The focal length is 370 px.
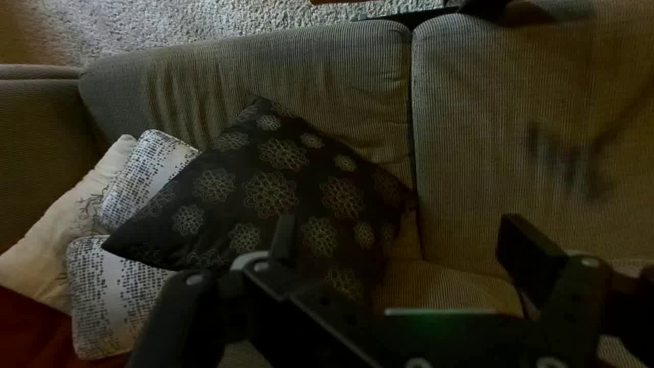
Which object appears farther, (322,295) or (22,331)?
(22,331)

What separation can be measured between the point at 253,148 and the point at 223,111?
0.775 feet

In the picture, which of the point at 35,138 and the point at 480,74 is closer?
the point at 480,74

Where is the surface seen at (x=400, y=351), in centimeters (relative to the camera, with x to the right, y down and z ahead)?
(1.4, 3.2, 7.3)

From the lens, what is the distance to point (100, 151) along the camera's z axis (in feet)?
3.315

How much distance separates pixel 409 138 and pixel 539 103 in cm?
27.7

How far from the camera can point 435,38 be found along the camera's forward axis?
78.5 centimetres

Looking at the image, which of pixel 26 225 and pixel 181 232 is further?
pixel 26 225

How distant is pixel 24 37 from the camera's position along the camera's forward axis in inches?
56.69

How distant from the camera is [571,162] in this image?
0.815 m

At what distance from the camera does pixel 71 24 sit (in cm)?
139.1

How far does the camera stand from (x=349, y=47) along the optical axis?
2.720 feet

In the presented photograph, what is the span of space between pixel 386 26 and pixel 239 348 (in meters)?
0.767

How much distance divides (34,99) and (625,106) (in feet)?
4.296

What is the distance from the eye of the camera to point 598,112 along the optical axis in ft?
2.550

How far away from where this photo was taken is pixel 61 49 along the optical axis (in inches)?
56.03

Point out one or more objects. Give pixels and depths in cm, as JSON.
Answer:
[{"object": "cream branch-patterned throw pillow", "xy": [56, 245], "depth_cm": 83.5}, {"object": "dark brown flower-patterned throw pillow", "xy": [276, 189], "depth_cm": 68.5}, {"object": "sofa", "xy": [475, 128], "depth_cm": 82.0}]

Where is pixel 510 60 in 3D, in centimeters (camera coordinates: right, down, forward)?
(37.3, -25.8, 76.8)
